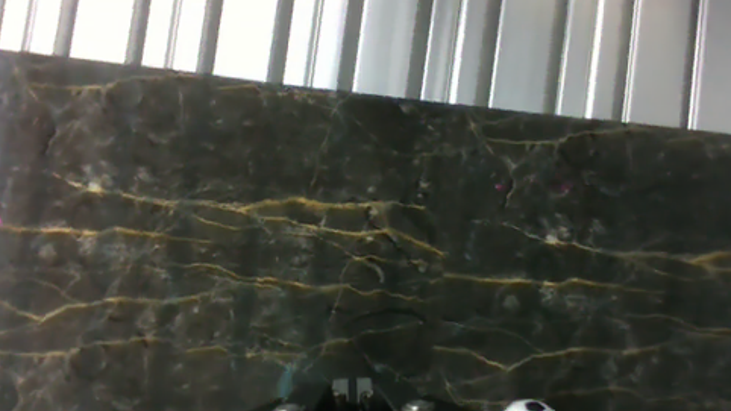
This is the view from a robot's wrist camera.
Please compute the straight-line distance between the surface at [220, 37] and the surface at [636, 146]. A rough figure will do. about 25 cm
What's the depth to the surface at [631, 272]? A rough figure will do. about 39 cm
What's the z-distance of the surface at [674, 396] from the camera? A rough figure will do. about 39 cm
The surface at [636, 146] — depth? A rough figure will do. about 40 cm
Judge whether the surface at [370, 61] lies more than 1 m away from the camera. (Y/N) N
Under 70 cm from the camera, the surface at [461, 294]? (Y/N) Y
